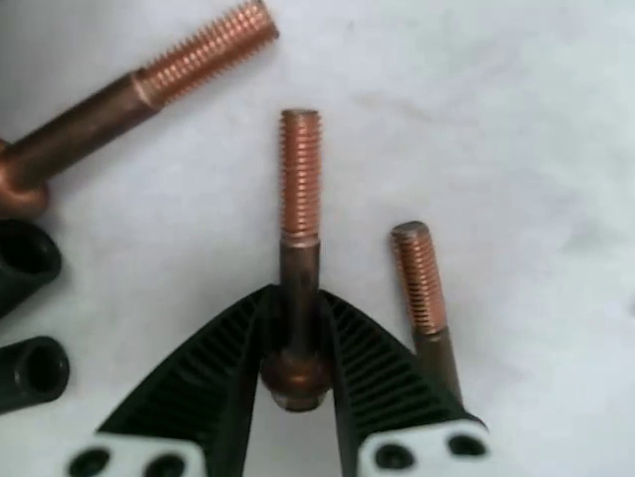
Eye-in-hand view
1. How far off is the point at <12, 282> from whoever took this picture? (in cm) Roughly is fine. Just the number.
11
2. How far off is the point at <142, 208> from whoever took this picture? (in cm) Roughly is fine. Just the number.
12
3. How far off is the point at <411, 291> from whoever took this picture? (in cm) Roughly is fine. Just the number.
12
